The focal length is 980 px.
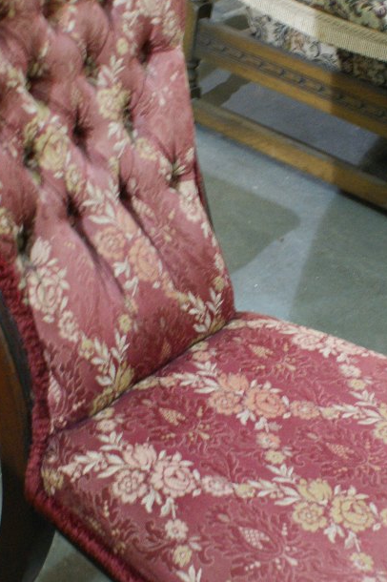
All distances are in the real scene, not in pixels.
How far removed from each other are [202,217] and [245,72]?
4.71ft

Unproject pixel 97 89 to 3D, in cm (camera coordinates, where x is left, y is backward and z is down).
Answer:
(11, -117, -24)

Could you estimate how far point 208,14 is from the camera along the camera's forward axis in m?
2.70

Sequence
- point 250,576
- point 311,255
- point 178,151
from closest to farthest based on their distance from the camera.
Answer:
point 250,576, point 178,151, point 311,255

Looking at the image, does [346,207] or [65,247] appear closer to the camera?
[65,247]

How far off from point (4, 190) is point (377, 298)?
4.21 ft

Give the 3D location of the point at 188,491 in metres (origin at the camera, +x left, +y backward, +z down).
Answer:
(0.01, -1.05, 0.22)

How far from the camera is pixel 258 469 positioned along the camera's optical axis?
1.09 meters

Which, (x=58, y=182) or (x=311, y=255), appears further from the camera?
(x=311, y=255)

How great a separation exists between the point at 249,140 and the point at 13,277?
1.70m

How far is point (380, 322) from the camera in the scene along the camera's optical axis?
6.83ft

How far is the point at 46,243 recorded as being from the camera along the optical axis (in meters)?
1.10

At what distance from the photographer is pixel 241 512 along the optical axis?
3.39 feet

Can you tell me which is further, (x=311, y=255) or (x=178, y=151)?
(x=311, y=255)

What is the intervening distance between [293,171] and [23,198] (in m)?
1.63

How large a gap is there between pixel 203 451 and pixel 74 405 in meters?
0.16

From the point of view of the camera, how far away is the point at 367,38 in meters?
2.29

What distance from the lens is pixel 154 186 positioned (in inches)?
48.9

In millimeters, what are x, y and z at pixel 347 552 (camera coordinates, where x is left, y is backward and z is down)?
(-157, -996, 267)

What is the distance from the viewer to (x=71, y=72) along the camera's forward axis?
3.70 ft

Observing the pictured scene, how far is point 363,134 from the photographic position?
2.83 metres

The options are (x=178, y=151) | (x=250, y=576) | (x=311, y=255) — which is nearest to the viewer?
(x=250, y=576)

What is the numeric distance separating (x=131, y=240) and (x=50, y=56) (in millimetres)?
235
